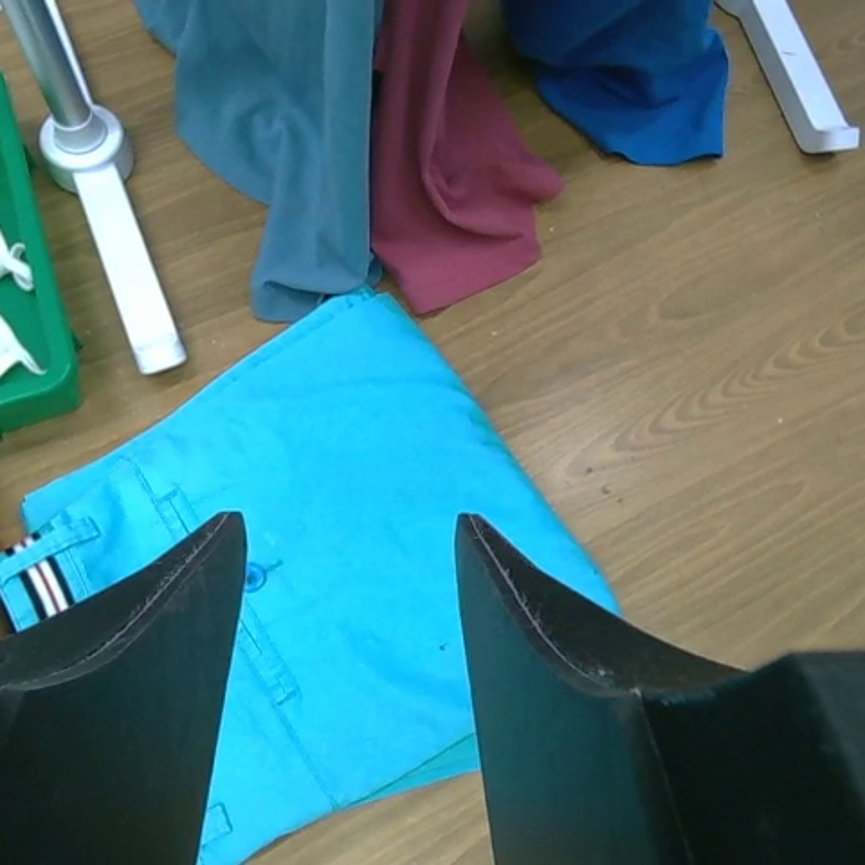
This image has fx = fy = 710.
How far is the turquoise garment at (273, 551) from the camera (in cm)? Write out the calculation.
True span: about 25.7 cm
Edge pixels: (173, 413), (438, 779)
Span in the image = sqrt((438 - 173)^2 + (779 - 413)^2) = 452 px
Distance = focal length * true span / span in the image = 710 * 25.7 / 452 = 40.4 cm
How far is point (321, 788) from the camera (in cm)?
34.9
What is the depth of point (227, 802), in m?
0.341
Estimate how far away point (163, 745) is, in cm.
9.4
